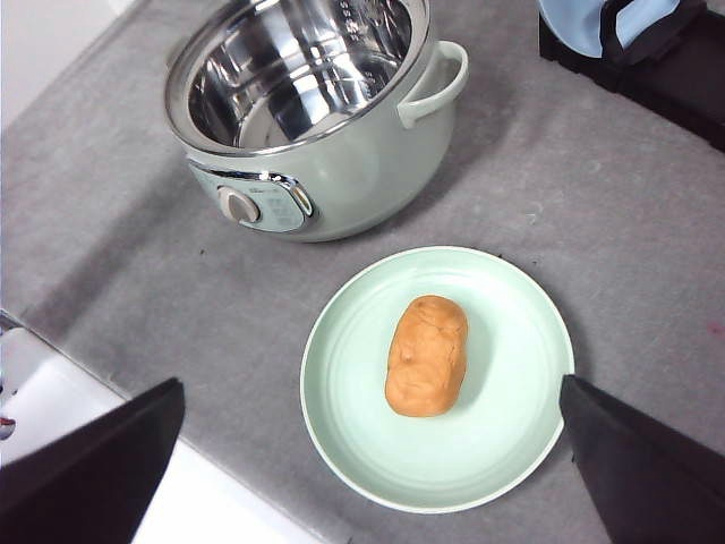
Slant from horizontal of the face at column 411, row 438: 1 degree
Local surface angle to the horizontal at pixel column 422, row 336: 3 degrees
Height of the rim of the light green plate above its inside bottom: 21 mm
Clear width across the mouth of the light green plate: 188 mm
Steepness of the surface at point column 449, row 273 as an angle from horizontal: 28 degrees
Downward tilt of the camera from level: 55 degrees
